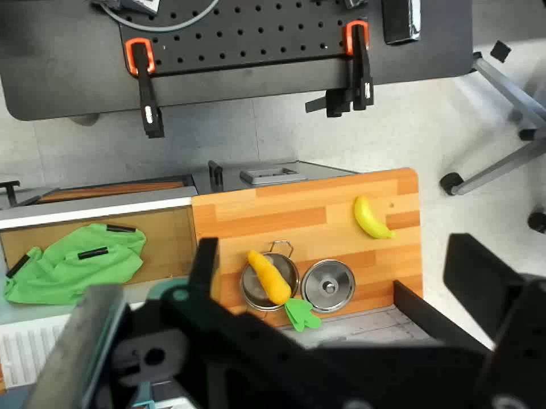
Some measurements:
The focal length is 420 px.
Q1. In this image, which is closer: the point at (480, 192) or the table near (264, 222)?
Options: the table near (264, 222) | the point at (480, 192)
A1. the table near (264, 222)

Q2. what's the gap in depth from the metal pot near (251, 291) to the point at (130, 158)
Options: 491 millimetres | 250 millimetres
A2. 491 millimetres

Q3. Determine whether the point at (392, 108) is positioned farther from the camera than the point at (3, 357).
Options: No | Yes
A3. Yes

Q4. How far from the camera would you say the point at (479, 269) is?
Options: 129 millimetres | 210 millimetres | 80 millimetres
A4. 129 millimetres

